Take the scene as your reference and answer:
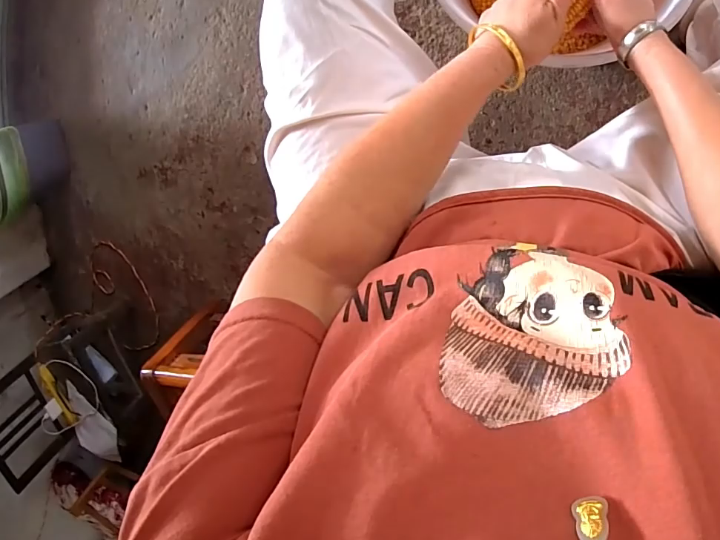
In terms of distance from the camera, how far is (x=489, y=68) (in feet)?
1.038

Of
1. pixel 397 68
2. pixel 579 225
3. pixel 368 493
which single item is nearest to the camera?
pixel 368 493

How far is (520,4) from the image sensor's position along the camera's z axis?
0.310m

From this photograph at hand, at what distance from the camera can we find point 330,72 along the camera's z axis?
1.339ft

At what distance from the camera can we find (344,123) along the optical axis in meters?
0.417

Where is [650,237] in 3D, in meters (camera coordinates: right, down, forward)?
(0.207, -0.023, 0.281)

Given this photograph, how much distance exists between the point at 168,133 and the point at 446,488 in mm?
1044

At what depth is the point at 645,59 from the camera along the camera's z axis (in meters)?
0.284

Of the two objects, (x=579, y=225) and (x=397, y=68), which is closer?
(x=579, y=225)

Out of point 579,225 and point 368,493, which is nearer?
point 368,493

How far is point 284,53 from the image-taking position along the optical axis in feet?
1.384

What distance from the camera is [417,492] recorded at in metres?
0.161

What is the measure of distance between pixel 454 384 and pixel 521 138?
0.671 metres

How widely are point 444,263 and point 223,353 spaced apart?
141mm

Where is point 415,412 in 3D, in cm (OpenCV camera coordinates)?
(2.1, 6.0, 18.7)

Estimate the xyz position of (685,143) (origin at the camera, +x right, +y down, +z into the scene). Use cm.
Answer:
(24.0, -9.8, 27.1)

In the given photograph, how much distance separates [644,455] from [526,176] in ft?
0.778

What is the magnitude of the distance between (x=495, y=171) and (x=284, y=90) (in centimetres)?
22.9

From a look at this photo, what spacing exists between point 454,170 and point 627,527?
299 mm

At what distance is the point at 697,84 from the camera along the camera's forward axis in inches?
10.25

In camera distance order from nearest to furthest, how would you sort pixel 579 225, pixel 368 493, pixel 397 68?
pixel 368 493, pixel 579 225, pixel 397 68

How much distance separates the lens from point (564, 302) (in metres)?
0.213
